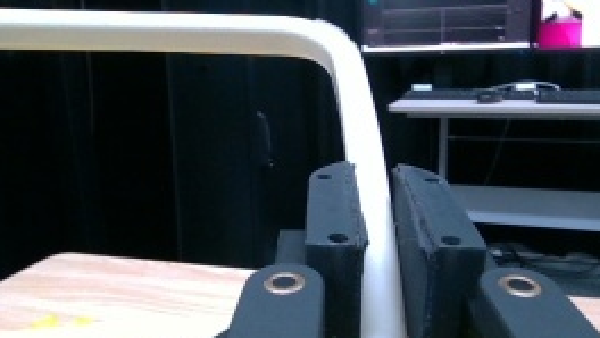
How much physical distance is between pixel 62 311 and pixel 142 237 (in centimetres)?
110.3

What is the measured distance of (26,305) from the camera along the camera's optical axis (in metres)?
0.616

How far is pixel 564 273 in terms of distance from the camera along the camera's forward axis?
1.889 metres

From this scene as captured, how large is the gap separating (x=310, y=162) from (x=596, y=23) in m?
1.252

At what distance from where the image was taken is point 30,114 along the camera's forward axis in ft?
4.830

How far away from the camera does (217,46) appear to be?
179mm

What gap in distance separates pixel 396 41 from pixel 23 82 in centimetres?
121.8

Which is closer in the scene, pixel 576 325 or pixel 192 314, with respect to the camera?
pixel 576 325

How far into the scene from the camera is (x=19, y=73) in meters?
1.431

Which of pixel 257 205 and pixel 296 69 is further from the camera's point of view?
pixel 296 69

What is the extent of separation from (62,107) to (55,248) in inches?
17.30

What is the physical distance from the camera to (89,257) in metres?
0.749

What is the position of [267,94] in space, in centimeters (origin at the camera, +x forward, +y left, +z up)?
(176.8, 11.3, 26.6)

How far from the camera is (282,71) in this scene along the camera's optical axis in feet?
6.261

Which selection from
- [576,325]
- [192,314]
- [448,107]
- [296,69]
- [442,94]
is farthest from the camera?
[296,69]

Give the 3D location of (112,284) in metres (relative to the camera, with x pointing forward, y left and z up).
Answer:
(0.655, 0.242, -0.151)

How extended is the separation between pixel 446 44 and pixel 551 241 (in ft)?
3.168

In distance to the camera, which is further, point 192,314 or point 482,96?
point 482,96

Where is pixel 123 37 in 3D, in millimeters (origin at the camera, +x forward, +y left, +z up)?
(180, 62, 47)

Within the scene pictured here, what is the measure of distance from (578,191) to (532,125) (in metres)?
0.295

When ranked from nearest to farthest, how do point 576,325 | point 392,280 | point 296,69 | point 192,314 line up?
point 576,325, point 392,280, point 192,314, point 296,69

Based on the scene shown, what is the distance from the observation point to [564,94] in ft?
4.956

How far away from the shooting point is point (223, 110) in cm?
163.8
